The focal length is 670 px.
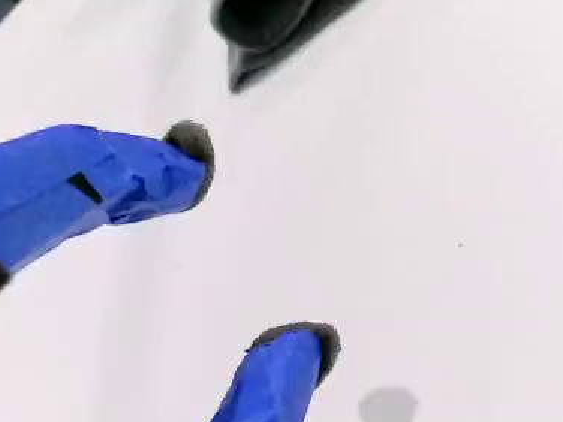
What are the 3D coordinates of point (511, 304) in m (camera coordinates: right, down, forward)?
(0.057, 0.023, 0.161)

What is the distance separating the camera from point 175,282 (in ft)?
0.857

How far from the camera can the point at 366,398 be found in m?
0.179

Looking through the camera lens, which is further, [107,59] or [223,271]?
[107,59]

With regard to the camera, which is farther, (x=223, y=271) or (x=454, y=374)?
(x=223, y=271)

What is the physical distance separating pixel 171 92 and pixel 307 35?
0.284 feet

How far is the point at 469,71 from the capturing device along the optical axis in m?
0.203

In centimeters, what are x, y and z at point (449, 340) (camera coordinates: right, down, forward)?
(4.3, 3.3, 16.9)

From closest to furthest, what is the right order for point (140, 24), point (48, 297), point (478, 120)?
point (478, 120), point (48, 297), point (140, 24)

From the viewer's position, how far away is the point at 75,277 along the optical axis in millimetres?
314

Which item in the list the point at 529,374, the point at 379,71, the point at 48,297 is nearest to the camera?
the point at 529,374

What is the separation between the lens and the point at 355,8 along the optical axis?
0.256m

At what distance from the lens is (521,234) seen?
0.550ft

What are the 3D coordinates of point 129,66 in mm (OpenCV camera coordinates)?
(-78, -75, 372)

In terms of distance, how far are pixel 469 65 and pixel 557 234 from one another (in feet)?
0.220

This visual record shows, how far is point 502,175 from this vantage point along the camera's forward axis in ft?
0.587

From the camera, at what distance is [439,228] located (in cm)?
18.6

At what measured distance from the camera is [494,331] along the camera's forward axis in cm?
16.1

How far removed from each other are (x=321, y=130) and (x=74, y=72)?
227 millimetres

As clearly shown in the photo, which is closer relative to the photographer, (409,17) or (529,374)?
(529,374)

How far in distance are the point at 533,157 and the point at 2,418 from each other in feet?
0.820

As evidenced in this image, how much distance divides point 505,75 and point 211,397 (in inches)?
5.33

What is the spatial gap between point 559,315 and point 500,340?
0.016 metres
